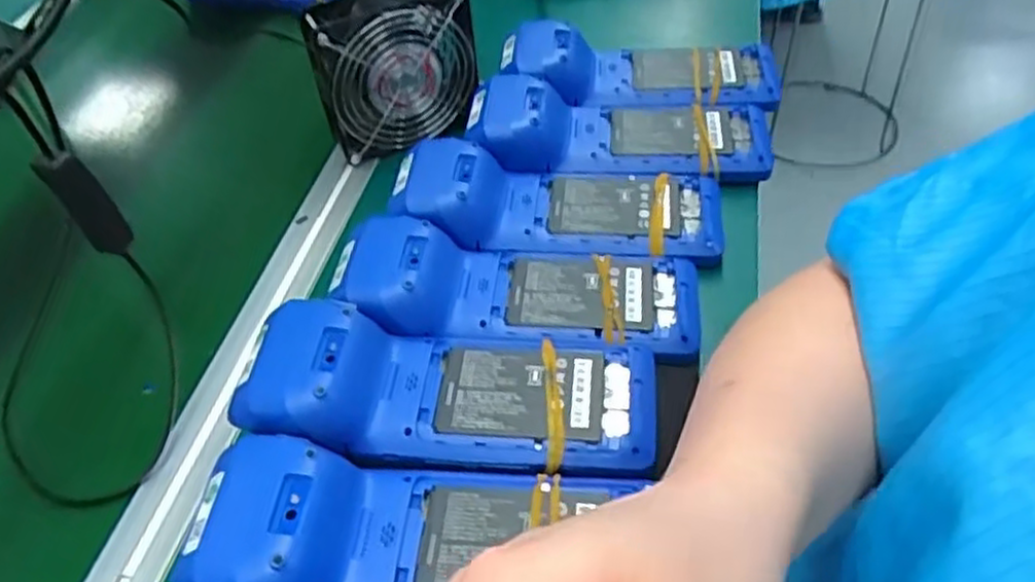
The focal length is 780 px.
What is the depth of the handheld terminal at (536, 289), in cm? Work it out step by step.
Edges: (336, 265), (700, 324)
True size ~ 23.0 cm
Apparent size = sqrt((700 - 336)**2 + (324 - 265)**2) = 369 px
Depth = focal length * true size / apparent size = 780 * 23.0 / 369 = 48.6 cm
